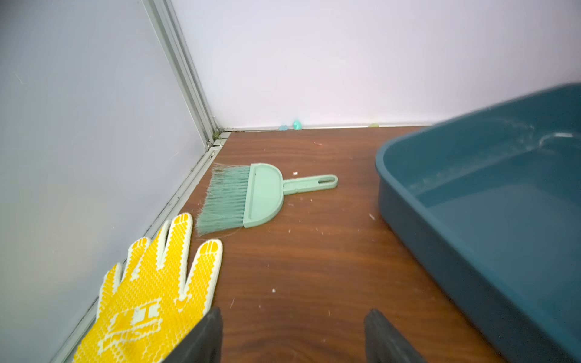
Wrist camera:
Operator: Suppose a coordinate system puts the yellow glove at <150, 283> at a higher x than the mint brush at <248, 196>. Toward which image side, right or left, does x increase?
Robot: left
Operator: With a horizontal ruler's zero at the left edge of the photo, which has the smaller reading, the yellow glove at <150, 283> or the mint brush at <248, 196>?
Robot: the yellow glove
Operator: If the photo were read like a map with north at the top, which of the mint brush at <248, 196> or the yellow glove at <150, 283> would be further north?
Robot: the mint brush
